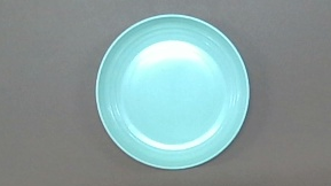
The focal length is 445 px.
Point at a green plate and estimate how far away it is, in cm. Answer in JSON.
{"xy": [172, 91], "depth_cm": 58.8}
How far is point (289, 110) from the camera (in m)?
0.599
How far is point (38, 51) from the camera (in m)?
0.588
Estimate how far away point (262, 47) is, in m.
0.585
